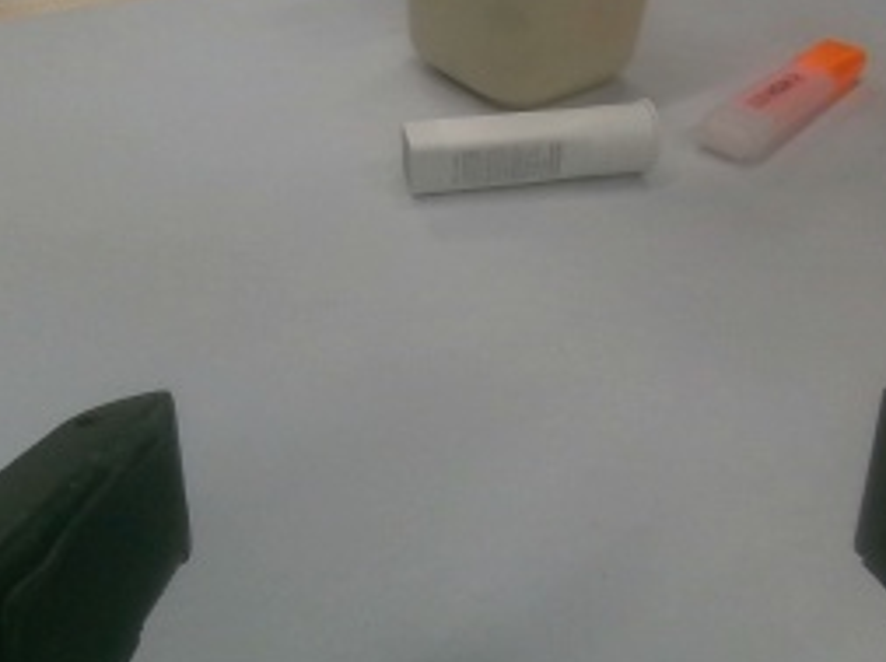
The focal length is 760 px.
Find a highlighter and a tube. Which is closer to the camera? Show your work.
Highlighter: pixel (782, 99), depth ~ 30.1 cm
Tube: pixel (530, 145), depth ~ 25.7 cm
Compare the depths: 25.7 < 30.1
Answer: tube
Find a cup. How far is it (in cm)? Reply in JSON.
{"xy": [530, 22], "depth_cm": 28.0}
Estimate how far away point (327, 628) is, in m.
0.15
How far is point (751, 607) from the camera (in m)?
0.16
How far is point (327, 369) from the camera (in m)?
0.20
